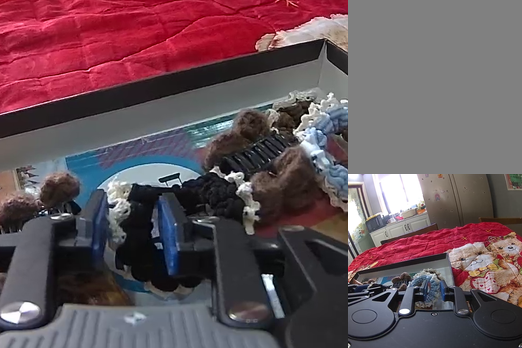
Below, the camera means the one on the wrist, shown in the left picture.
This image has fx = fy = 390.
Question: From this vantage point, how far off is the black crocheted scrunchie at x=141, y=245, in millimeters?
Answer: 140 mm

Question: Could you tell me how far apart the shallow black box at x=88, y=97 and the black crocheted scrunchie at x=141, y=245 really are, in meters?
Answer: 0.109 m

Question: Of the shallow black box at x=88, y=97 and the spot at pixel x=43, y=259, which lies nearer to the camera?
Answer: the spot at pixel x=43, y=259

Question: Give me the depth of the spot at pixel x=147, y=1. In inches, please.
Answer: 15.9 in

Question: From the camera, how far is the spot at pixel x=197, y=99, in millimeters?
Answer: 239 mm

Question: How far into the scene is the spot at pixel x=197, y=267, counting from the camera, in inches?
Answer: 3.9 in

